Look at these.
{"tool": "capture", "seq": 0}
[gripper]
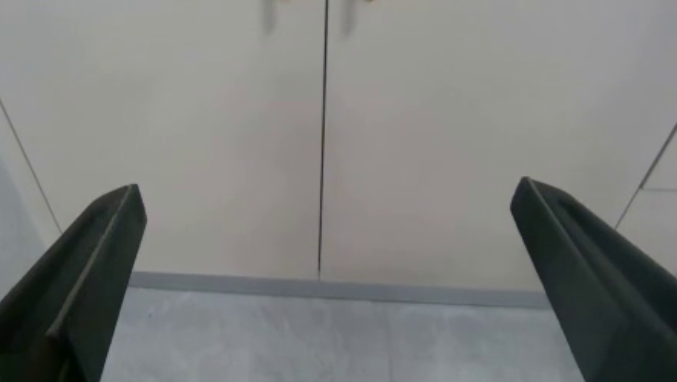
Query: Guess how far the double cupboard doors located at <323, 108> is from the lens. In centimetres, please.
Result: 60.1 cm
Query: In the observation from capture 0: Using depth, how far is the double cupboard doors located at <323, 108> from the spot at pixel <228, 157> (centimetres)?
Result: 14.3 cm
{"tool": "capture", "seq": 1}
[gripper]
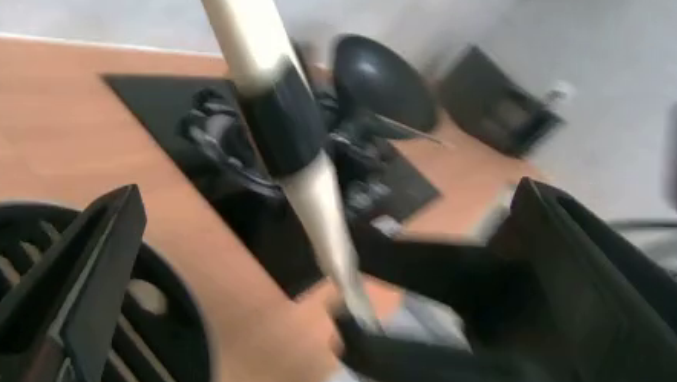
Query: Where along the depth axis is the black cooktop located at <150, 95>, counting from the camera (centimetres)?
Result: 72.4 cm
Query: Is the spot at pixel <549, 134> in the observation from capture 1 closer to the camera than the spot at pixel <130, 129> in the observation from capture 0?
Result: No
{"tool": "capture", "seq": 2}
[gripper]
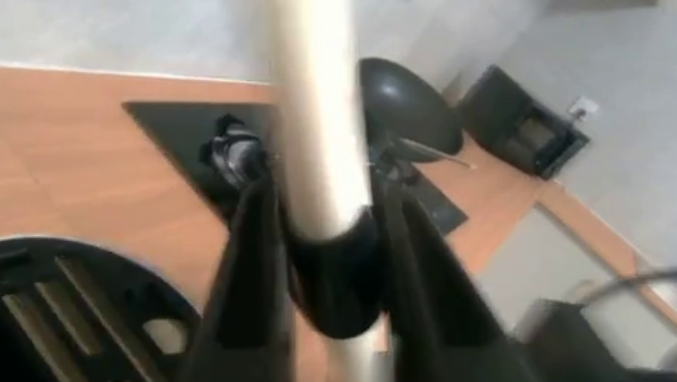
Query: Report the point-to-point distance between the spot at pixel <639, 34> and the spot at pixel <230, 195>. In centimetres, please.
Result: 142.6 cm
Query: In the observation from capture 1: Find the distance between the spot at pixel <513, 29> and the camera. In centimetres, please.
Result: 156.0 cm
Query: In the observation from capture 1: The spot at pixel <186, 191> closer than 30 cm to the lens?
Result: No
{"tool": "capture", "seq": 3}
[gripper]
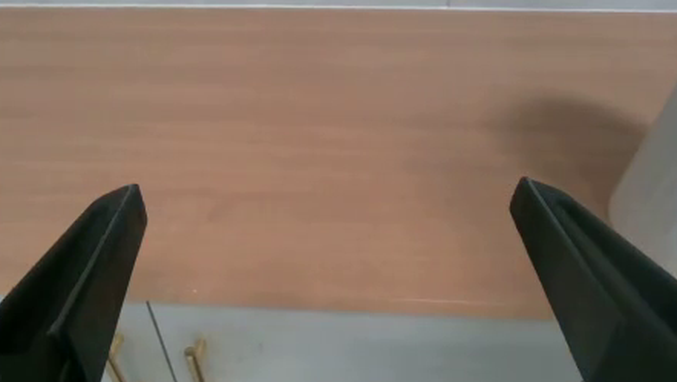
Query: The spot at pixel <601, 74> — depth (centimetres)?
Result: 67.8 cm
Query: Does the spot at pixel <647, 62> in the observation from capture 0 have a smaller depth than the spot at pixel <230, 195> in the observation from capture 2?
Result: Yes
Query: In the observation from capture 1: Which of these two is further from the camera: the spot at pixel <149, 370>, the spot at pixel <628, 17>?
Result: The spot at pixel <628, 17>
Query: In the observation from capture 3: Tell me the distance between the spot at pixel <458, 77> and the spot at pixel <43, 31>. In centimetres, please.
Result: 61.5 cm
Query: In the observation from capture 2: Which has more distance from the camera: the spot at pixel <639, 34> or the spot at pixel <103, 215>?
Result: The spot at pixel <639, 34>
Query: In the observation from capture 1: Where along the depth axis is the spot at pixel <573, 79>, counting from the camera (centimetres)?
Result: 159.5 cm
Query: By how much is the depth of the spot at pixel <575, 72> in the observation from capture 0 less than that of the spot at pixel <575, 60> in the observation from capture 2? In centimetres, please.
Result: 105.8 cm
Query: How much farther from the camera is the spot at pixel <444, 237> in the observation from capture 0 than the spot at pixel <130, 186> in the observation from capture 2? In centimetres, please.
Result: 19.3 cm
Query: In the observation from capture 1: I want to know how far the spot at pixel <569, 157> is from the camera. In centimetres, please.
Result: 164.4 cm
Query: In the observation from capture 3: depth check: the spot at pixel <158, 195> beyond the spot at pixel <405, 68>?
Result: No
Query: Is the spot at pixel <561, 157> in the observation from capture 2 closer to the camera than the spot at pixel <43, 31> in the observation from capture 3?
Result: No
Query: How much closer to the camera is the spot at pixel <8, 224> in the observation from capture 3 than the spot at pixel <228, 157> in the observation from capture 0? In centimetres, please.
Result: 23.1 cm
